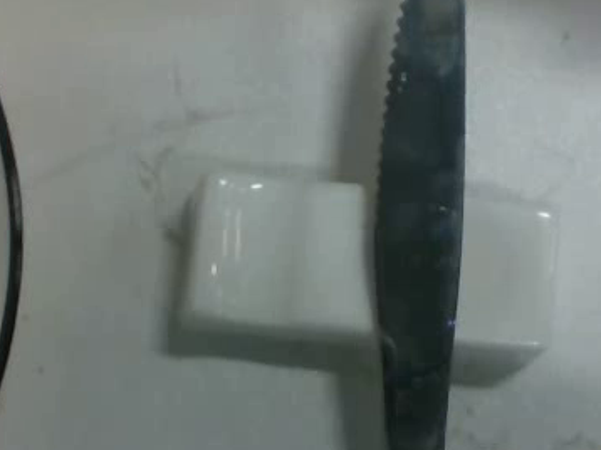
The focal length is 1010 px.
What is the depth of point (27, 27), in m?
0.22
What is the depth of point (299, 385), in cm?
20.8
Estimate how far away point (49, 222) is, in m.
0.21
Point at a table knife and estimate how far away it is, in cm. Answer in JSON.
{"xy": [423, 356], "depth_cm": 19.7}
